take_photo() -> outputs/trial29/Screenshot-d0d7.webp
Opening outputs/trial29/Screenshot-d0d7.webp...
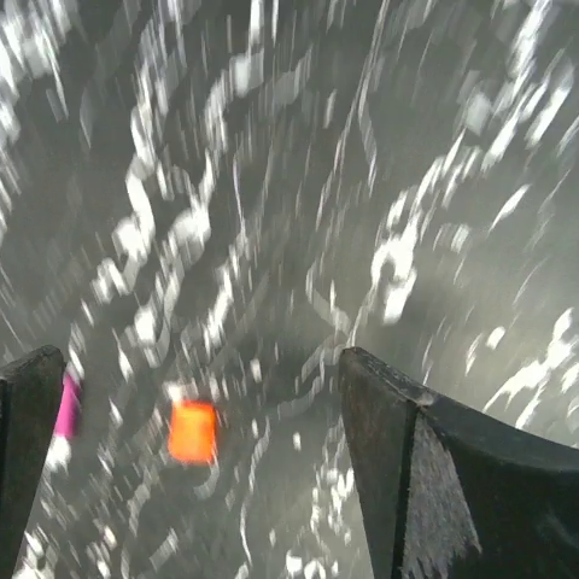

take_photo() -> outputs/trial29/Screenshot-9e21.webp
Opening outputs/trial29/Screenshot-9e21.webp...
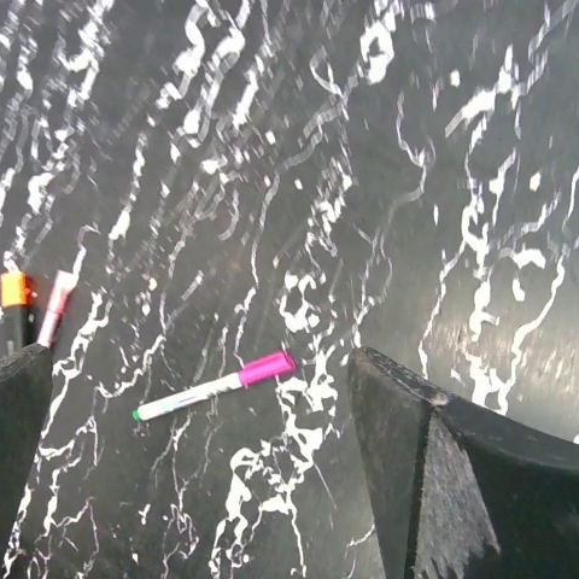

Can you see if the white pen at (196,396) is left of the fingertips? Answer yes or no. yes
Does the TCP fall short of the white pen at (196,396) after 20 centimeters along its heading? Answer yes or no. no
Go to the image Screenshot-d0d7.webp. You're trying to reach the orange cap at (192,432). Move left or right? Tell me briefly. Confirmed: left.
